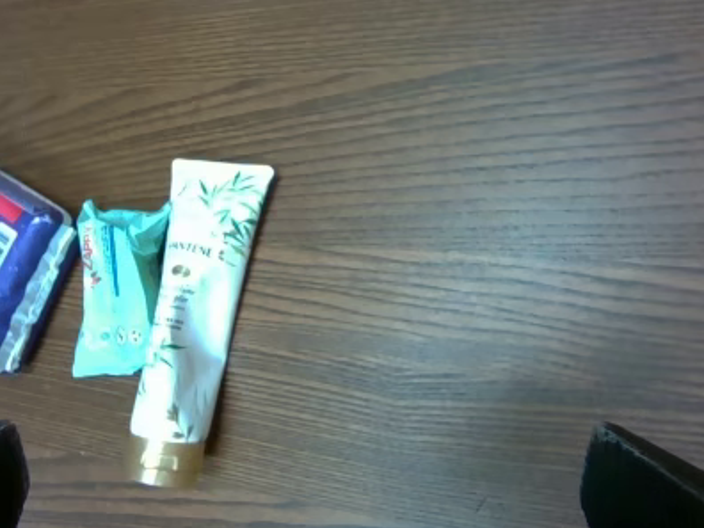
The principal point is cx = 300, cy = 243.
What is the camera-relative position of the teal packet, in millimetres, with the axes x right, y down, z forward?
(-122, -6, 394)
